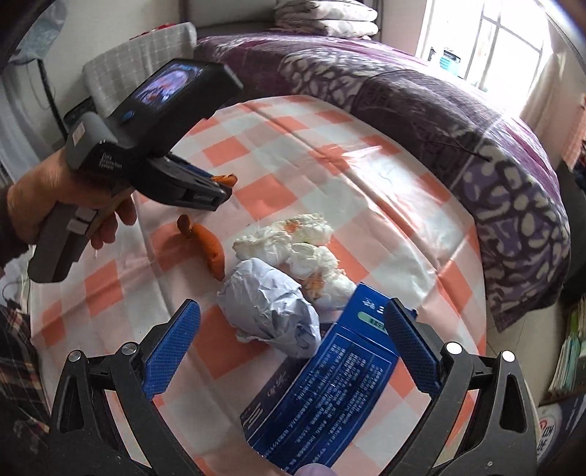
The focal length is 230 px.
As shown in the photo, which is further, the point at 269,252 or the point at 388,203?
the point at 388,203

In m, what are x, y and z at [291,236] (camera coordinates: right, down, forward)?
(-0.002, -0.003, 0.200)

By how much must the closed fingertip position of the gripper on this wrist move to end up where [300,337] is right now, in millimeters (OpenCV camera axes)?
(3, 21, -5)

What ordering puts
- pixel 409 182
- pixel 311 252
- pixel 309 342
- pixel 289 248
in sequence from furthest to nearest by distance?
pixel 409 182 > pixel 289 248 > pixel 311 252 > pixel 309 342

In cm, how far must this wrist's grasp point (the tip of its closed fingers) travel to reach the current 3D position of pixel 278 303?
1.0

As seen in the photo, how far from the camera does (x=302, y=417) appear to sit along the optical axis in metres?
0.11

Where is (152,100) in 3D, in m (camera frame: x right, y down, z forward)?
(-0.092, -0.091, 0.106)

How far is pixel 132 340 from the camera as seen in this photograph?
15.7 centimetres

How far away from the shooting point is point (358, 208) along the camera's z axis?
0.807ft

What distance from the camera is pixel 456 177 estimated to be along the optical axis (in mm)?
302

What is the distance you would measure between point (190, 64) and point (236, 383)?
0.25 m

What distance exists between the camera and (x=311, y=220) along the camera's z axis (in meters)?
0.21

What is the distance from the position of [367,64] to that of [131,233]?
1.912 ft

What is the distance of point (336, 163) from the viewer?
28.2 centimetres

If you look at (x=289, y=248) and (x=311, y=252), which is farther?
(x=289, y=248)

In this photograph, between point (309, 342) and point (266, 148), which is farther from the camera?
point (266, 148)

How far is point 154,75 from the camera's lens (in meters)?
0.12

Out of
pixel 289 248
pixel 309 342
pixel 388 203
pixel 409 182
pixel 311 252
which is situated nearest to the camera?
pixel 309 342

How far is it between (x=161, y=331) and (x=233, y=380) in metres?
0.10

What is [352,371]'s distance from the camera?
0.414ft

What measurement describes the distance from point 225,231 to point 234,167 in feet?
0.34

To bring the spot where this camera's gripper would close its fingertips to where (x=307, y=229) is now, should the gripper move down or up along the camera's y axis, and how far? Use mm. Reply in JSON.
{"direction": "up", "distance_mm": 45}

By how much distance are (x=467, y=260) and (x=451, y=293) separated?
0.07 metres

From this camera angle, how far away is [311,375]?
0.13 meters

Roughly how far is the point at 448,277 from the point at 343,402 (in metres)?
0.19

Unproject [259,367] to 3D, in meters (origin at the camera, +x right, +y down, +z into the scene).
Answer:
(-0.027, 0.103, 0.159)

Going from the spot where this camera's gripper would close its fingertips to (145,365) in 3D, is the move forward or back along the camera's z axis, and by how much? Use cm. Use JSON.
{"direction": "back", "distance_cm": 7.1}
